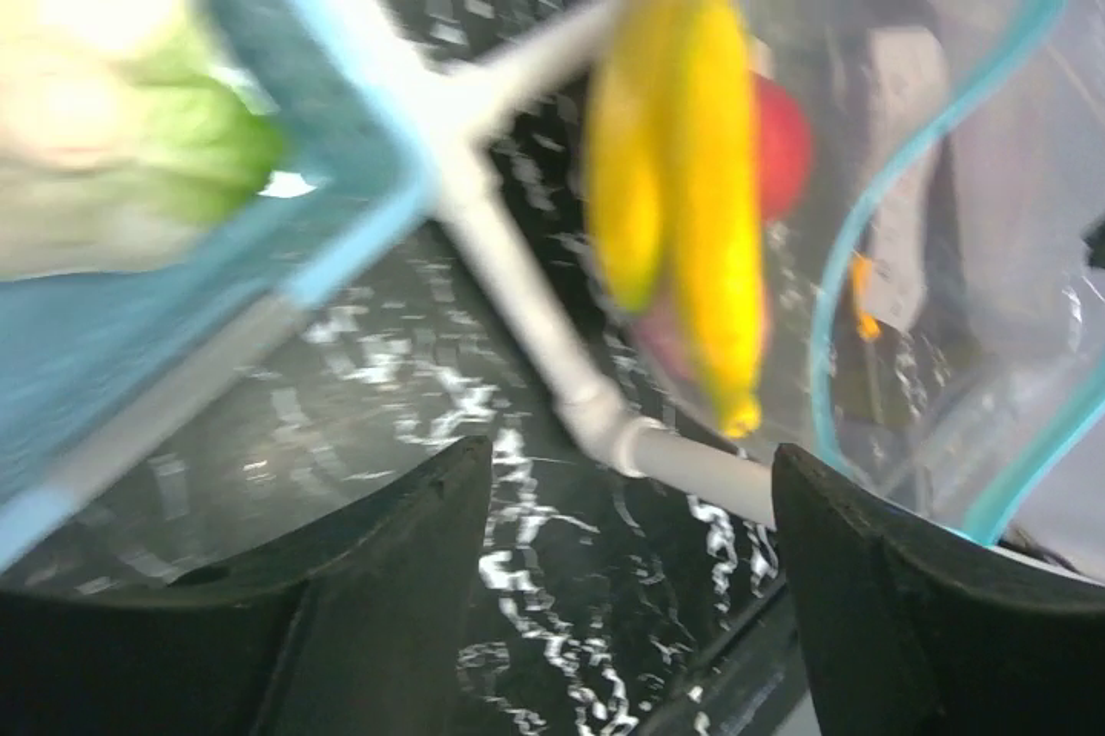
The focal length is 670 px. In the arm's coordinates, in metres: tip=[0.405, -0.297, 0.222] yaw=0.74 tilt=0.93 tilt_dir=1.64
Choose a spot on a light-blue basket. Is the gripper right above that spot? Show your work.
Light-blue basket: pixel (128, 345)
Where the gripper would land: (351, 346)
Error right in the image ≈ -0.081 m
Error up in the image ≈ 0.008 m
Image right, in the arm's axes = (cos(yaw), sin(yaw)) = (cos(0.74), sin(0.74)) = (0.738, 0.674)
Image up, in the arm's axes = (-sin(yaw), cos(yaw)) = (-0.674, 0.738)
Move = error right × image right + error up × image up = -0.081 × (0.738, 0.674) + 0.008 × (-0.674, 0.738) = (-0.065, -0.049) m
New position = tip + move = (0.405, -0.297) + (-0.065, -0.049) = (0.340, -0.346) m
Length of the move = √((-0.065)² + (-0.049)²) = 0.081 m
Lined up (within 0.02 m)? 0.081 ≥ 0.02, so no
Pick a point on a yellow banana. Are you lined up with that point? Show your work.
Yellow banana: pixel (715, 252)
Where the gripper would land: (351, 346)
Error right in the image ≈ 0.096 m
Error up in the image ≈ 0.043 m
Image right, in the arm's axes = (cos(yaw), sin(yaw)) = (cos(0.74), sin(0.74)) = (0.738, 0.674)
Image up, in the arm's axes = (-sin(yaw), cos(yaw)) = (-0.674, 0.738)
Move = error right × image right + error up × image up = 0.096 × (0.738, 0.674) + 0.043 × (-0.674, 0.738) = (0.042, 0.096) m
New position = tip + move = (0.405, -0.297) + (0.042, 0.096) = (0.447, -0.201) m
Length of the move = √(0.042² + 0.096²) = 0.105 m
Lined up (within 0.02 m)? 0.105 ≥ 0.02, so no
